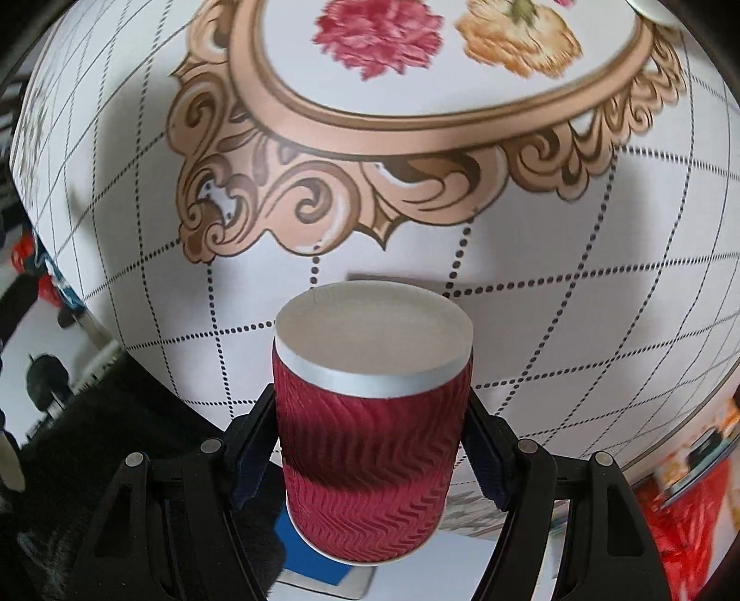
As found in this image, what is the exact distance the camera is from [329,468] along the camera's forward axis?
0.081 metres

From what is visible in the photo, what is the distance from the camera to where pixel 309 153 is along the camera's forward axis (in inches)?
4.38

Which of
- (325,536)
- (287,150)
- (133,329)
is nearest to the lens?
(325,536)

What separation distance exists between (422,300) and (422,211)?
0.040m

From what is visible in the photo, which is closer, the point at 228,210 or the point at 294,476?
the point at 294,476

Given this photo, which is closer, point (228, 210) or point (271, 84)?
point (271, 84)

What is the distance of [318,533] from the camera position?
9.1cm

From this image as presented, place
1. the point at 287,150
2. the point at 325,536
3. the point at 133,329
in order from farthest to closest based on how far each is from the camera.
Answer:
the point at 133,329
the point at 287,150
the point at 325,536

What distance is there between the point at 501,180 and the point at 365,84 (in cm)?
7.1

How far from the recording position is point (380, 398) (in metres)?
0.074

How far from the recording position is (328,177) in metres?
0.116

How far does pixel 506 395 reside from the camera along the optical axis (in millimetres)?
168

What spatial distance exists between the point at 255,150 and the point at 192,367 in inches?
7.05

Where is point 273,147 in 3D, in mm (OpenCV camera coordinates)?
(-44, -77, 111)

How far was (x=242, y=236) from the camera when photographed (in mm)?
137

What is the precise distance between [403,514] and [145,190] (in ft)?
0.721

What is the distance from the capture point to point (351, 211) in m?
0.124

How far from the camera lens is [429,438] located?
0.080 meters

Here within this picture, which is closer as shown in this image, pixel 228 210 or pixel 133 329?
pixel 228 210

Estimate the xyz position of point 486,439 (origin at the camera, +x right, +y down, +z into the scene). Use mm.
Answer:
(38, 40, 80)

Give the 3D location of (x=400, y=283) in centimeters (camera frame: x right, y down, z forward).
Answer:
(1.5, -1.4, 12.9)

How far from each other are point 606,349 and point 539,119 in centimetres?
14.4

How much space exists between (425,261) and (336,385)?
0.080 m
